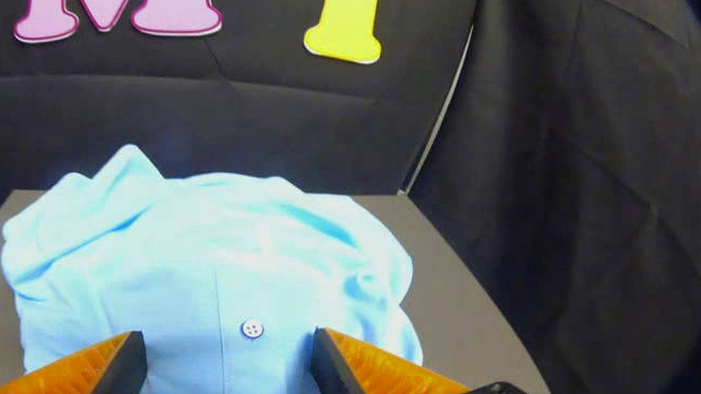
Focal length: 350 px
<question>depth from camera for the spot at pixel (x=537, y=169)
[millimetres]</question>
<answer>approx. 652 mm</answer>
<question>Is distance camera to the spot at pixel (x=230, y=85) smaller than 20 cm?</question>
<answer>no</answer>
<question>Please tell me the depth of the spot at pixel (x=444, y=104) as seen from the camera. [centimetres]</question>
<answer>approx. 76 cm</answer>
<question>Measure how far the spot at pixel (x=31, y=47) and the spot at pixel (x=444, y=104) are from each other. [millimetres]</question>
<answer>approx. 818 mm</answer>
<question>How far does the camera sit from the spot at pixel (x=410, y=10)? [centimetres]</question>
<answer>approx. 59 cm</answer>
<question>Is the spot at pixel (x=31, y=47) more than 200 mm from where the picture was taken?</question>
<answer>yes</answer>
